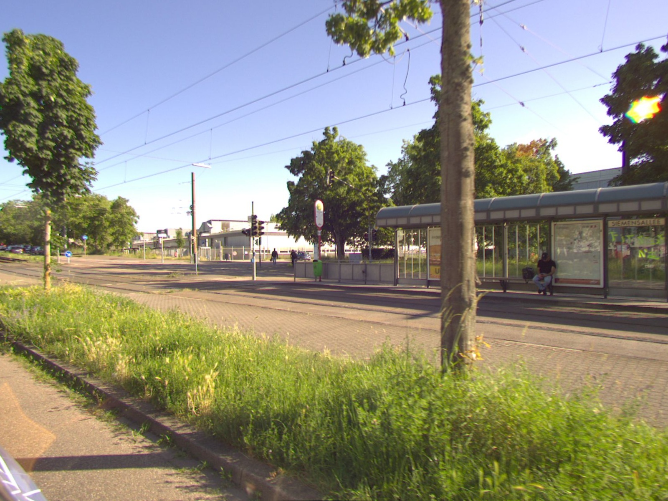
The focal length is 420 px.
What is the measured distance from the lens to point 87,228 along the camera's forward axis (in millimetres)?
71280

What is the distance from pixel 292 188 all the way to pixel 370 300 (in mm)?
26342

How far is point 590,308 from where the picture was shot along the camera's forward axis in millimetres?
10381

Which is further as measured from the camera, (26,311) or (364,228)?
(364,228)

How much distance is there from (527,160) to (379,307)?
2705 cm

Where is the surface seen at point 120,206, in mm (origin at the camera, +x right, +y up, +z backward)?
(-37071, 7470, -71602)

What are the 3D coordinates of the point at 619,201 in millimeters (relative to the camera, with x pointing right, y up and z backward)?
(7075, 1170, -10437)

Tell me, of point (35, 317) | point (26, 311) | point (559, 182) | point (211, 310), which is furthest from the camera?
point (559, 182)

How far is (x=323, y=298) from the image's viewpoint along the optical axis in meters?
13.0

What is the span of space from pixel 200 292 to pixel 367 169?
2924 cm

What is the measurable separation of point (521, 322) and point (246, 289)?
436 inches

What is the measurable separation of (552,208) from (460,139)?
980 centimetres

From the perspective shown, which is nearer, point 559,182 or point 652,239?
point 652,239

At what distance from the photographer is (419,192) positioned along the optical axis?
1134 inches

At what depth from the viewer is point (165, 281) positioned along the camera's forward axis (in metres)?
22.4

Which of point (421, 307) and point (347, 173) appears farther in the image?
point (347, 173)

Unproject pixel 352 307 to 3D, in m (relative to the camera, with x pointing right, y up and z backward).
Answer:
(0.50, -1.44, -10.94)

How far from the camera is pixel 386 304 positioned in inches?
456

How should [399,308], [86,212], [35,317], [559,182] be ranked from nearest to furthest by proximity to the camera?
[35,317], [399,308], [559,182], [86,212]

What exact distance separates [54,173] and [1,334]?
13.5ft

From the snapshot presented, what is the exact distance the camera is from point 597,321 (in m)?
8.56

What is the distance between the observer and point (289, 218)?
43788 millimetres

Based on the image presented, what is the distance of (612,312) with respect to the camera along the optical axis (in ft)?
31.3
